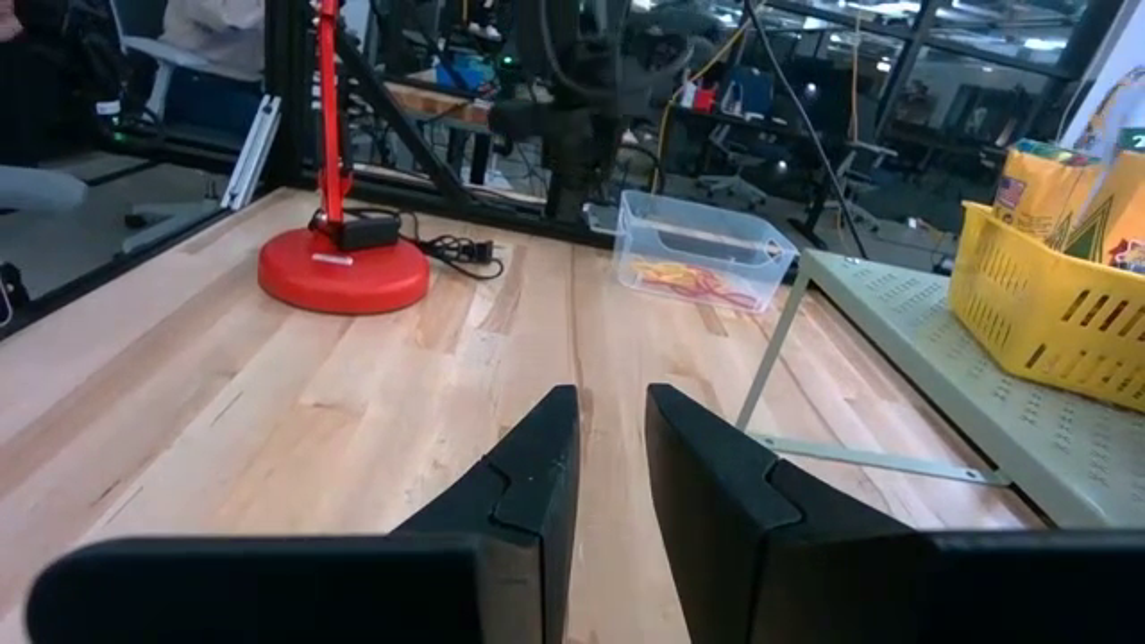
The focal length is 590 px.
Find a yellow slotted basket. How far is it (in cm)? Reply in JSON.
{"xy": [1051, 306], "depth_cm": 24.3}
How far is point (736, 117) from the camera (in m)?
3.996
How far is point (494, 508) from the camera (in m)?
0.063
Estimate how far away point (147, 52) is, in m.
0.697
